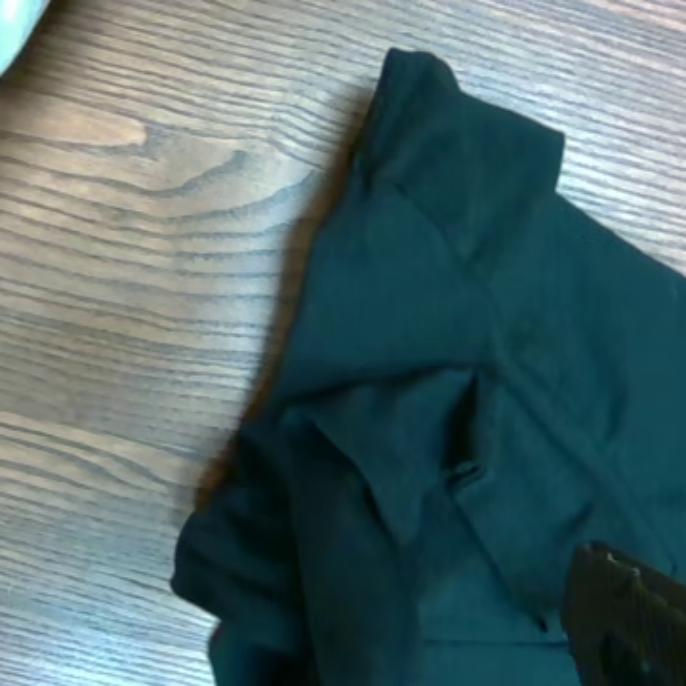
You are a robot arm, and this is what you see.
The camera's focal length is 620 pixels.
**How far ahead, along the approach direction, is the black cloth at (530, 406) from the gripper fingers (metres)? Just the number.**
0.141

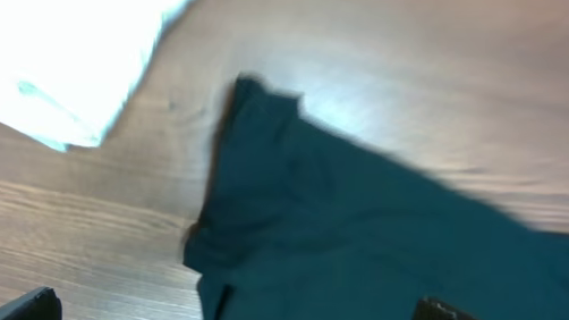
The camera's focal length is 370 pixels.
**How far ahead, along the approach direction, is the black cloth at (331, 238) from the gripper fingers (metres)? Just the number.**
0.278

